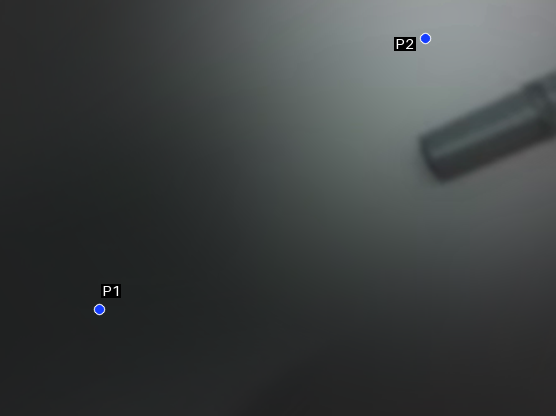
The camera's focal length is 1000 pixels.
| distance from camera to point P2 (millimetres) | 277 |
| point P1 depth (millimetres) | 272 |
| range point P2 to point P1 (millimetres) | 116 |
